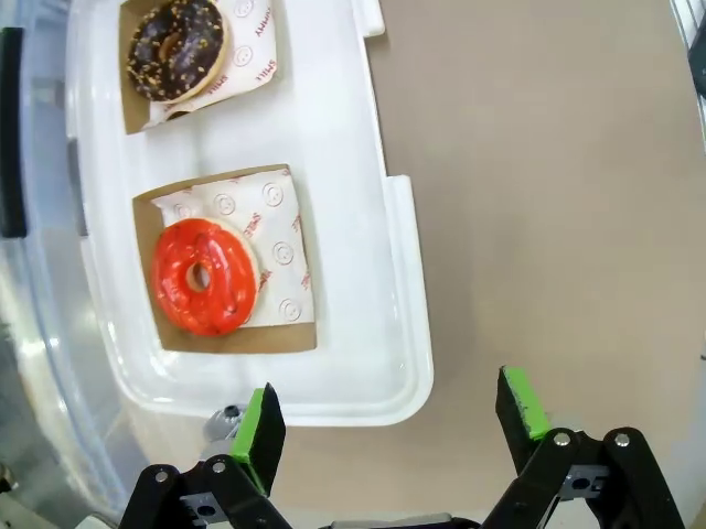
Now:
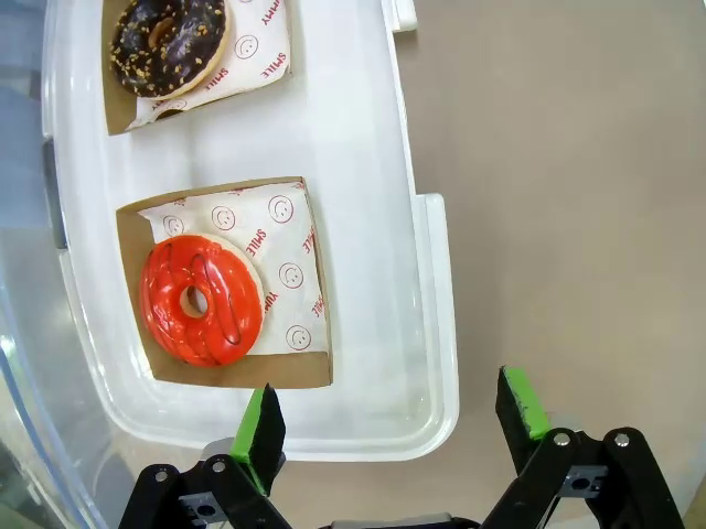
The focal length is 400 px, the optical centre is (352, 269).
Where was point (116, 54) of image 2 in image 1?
[131, 65]
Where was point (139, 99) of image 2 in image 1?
[152, 103]
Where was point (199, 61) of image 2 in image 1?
[201, 69]
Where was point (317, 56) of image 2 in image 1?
[301, 62]
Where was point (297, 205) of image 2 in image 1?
[286, 190]
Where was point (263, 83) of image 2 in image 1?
[256, 86]
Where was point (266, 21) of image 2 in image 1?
[259, 33]
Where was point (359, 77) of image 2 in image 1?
[337, 79]
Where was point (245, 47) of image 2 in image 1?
[241, 56]
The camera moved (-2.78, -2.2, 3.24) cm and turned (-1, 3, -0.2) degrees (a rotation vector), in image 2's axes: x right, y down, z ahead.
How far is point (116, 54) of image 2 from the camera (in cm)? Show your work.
In image 1: (131, 65)
Lens distortion: too large to triangulate
Depth: about 21.2 cm
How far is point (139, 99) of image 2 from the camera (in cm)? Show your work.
In image 1: (152, 103)
Lens distortion: too large to triangulate
Depth: about 24.2 cm
